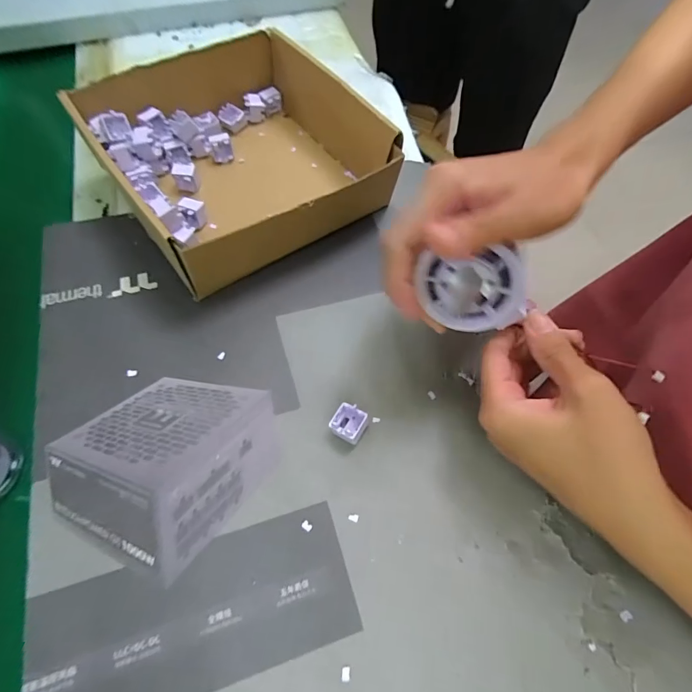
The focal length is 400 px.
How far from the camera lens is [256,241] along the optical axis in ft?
0.967

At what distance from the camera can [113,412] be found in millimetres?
272

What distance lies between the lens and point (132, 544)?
235 millimetres

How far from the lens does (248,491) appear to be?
25.5cm

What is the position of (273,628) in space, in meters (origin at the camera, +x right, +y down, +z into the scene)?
(-0.040, 0.154, 0.220)

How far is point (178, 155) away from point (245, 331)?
0.207 m

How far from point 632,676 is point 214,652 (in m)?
0.221

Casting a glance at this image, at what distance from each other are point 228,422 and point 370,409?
9.8 cm

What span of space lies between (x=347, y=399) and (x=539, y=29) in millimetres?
894

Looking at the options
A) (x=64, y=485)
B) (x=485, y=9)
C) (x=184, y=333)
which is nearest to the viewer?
(x=64, y=485)

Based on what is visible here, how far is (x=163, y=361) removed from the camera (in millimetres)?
292

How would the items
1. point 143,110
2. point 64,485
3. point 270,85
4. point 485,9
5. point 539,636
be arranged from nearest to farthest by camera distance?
point 539,636, point 64,485, point 143,110, point 270,85, point 485,9

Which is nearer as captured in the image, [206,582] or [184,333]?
[206,582]

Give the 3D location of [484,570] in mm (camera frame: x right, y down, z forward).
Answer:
(81, 132, 237)

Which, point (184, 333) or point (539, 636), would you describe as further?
point (184, 333)

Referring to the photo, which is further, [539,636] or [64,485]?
[64,485]

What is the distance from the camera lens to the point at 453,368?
30.4cm

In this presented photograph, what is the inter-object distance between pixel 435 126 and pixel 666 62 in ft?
2.197

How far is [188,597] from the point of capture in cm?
22.4

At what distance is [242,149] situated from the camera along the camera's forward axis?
0.401 meters

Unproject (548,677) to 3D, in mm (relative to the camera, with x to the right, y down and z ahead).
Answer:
(108, 177, 215)

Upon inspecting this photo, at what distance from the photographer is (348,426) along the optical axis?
272 mm

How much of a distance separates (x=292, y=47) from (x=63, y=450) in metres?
0.388
